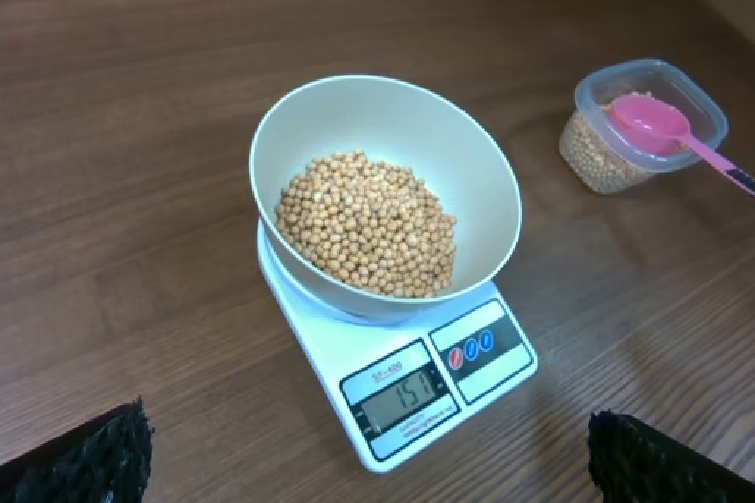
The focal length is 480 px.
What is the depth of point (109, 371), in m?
0.287
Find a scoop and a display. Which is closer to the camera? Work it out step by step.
Scoop: pixel (639, 110), depth ≈ 45.8 cm
Display: pixel (402, 398), depth ≈ 30.8 cm
Comparison: 30.8 < 45.8
Closer: display
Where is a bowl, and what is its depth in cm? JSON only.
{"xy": [346, 112], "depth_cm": 33.0}
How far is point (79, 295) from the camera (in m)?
0.303
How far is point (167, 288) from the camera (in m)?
0.320
